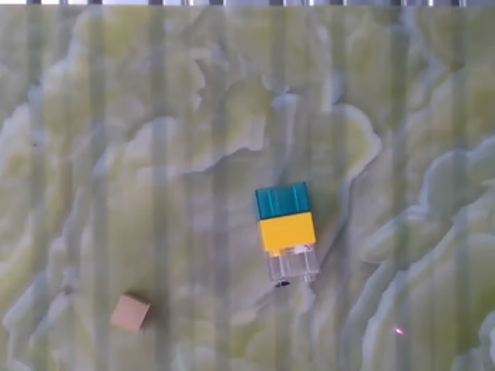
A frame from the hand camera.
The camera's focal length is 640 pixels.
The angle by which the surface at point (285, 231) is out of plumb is 88 degrees.
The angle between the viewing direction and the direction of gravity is 6 degrees.
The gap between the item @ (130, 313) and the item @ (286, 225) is 7.9 centimeters.
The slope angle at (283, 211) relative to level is 35 degrees.
